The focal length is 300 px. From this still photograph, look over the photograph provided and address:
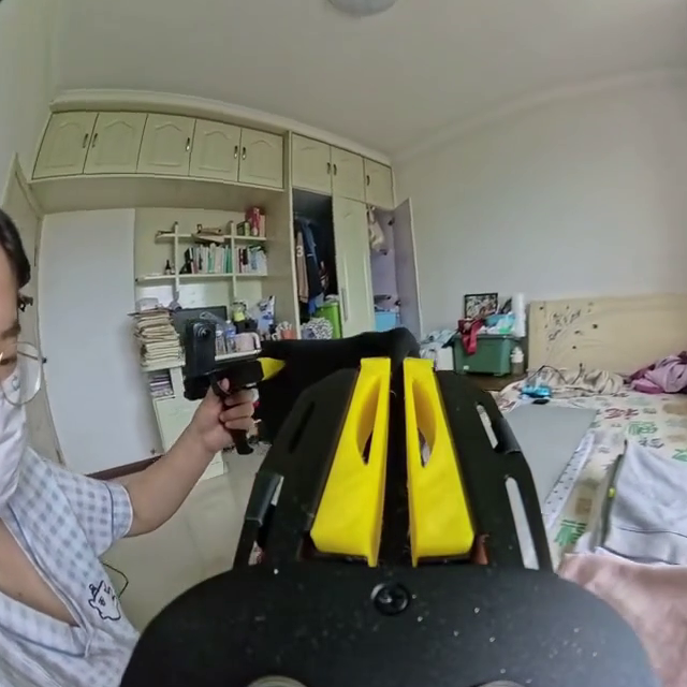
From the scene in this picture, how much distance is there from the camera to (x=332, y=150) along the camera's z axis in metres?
2.696

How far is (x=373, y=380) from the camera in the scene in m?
0.105

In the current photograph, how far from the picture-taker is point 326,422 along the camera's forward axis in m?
0.088

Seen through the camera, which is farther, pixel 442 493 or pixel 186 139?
pixel 186 139

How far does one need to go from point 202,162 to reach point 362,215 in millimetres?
1558

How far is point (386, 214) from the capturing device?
320.6 cm

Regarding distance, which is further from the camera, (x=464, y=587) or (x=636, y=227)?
(x=636, y=227)

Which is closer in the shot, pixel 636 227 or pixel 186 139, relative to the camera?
pixel 636 227

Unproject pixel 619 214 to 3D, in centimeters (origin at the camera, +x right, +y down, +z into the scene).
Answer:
(190.6, -99.1, 145.3)

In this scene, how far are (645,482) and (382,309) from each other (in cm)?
289.3

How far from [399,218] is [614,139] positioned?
7.355 feet

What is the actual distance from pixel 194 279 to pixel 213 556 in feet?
6.906

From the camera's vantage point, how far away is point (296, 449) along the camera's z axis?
0.263 feet

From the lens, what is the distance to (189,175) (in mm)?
2001

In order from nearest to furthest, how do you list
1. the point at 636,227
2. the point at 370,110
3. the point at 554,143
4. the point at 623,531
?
the point at 623,531
the point at 636,227
the point at 554,143
the point at 370,110

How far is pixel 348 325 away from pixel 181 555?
7.098 ft

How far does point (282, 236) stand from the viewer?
8.352 feet

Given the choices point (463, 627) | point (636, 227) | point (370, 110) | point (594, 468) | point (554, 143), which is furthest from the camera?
point (370, 110)

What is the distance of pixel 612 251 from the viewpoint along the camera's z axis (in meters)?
1.536

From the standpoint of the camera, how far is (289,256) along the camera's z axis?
2487mm

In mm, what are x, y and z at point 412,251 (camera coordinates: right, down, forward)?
(699, -968, 3023)

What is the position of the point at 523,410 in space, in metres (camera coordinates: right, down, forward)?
(0.920, 0.339, 1.344)

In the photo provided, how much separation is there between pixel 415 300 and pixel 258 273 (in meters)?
1.560
